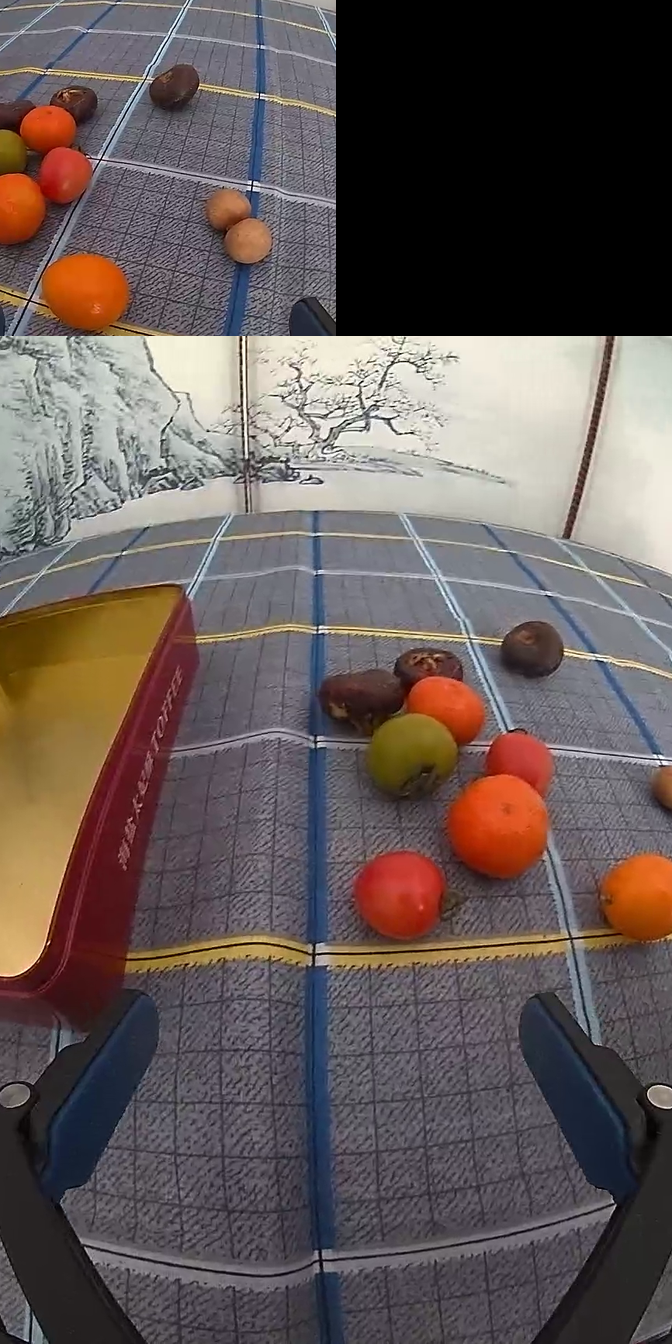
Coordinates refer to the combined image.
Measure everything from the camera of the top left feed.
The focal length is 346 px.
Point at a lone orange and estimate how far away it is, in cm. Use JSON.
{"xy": [85, 290], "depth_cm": 14.4}
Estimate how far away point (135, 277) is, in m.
0.180
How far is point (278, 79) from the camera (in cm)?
30.1
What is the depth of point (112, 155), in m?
0.239
